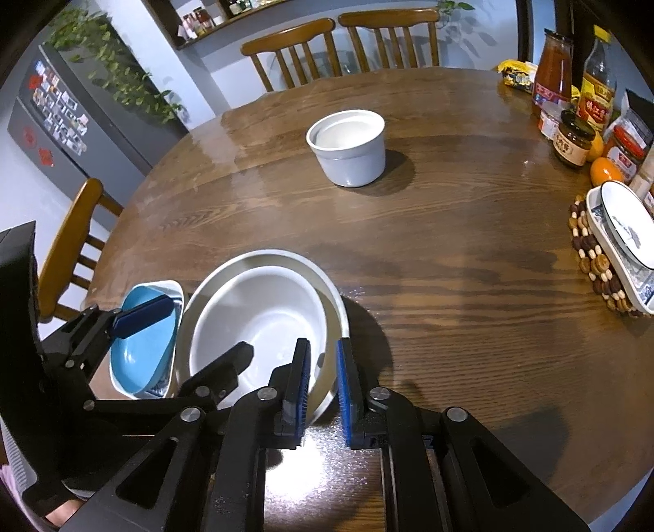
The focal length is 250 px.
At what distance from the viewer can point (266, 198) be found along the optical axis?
0.999ft

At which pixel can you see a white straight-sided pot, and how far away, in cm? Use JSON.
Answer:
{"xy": [348, 147], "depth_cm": 21.0}

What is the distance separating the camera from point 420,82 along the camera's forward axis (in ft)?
1.187

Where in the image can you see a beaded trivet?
(592,253)

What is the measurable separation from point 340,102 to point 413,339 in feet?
1.384

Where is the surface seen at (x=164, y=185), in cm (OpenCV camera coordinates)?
(-34.9, -20.4, 44.1)

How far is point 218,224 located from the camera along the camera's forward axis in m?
0.312

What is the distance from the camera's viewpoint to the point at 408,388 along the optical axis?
169 mm

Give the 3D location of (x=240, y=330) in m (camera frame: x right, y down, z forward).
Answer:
(-0.073, 0.043, 0.206)

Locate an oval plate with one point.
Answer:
(625, 221)

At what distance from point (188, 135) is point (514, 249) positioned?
2.550ft

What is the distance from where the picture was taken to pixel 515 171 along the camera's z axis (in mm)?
220

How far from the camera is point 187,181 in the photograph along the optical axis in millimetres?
406

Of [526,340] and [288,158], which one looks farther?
[288,158]

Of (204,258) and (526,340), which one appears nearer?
(526,340)

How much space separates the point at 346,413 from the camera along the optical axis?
7.3cm

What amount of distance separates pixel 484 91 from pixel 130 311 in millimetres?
610

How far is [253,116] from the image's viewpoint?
0.458 m

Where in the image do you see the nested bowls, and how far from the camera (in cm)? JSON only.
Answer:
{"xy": [261, 311], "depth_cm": 20.8}

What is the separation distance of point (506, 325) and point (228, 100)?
167.6cm

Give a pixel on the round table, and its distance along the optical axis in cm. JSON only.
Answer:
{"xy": [449, 286], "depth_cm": 19.3}

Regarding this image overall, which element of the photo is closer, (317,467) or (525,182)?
(317,467)
